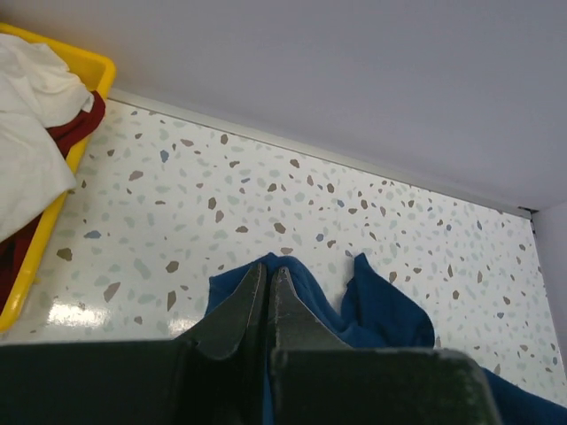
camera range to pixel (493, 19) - 0.40 m
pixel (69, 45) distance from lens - 0.47 m
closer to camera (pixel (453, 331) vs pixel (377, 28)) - Pixel (377, 28)
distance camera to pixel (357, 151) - 0.66 m
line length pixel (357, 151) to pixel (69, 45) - 0.48 m
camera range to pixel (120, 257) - 0.45 m
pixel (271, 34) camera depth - 0.44 m
